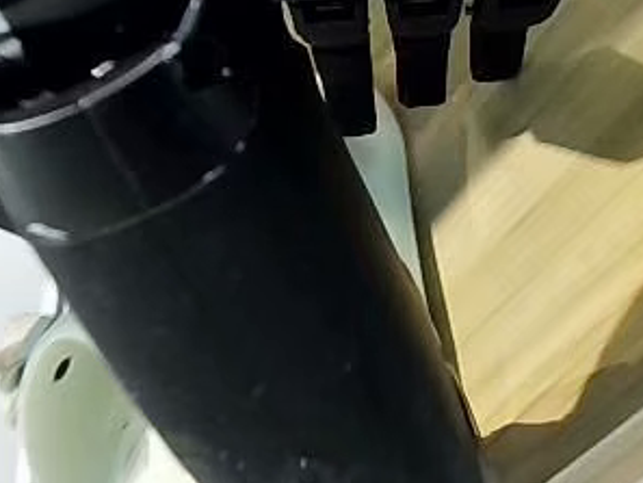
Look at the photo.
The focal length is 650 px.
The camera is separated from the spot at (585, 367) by 11 centimeters.
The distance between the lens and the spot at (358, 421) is 8 centimeters.
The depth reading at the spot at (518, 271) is 13 centimeters.
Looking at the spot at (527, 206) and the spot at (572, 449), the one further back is the spot at (527, 206).
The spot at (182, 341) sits 7 centimeters from the camera.
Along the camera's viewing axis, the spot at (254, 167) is 6 centimeters out.
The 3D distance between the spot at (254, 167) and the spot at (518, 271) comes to 9 centimeters.
